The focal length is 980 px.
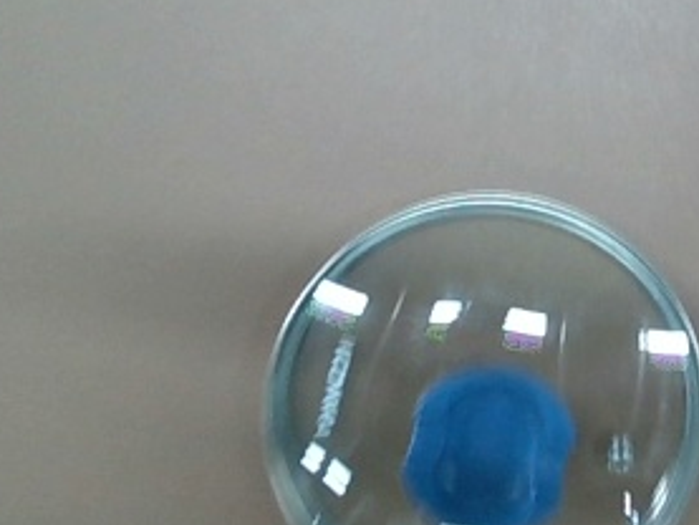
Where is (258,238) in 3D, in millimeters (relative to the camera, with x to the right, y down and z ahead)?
(-33, -10, 389)

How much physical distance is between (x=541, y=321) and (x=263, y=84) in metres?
0.140

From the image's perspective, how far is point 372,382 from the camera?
1.282 ft

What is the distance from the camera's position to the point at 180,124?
0.387m

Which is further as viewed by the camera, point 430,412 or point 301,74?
point 301,74

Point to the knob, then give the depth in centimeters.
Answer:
(495, 455), 33.3 centimeters

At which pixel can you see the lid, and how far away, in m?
(352, 445), 0.395 m

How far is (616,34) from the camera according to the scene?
0.358 meters

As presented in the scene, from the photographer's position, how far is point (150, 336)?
401mm

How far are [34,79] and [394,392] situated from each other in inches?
7.13

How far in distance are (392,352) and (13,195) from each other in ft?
0.511

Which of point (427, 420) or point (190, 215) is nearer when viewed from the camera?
point (427, 420)

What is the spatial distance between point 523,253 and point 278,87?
0.113 meters

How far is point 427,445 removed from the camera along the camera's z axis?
338mm

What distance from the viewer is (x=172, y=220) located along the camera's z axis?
393 mm

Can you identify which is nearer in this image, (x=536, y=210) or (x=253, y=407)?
(x=536, y=210)

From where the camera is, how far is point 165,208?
393 mm

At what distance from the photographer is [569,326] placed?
37.7 centimetres

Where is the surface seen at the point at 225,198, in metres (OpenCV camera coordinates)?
(-0.046, -0.025, 0.389)
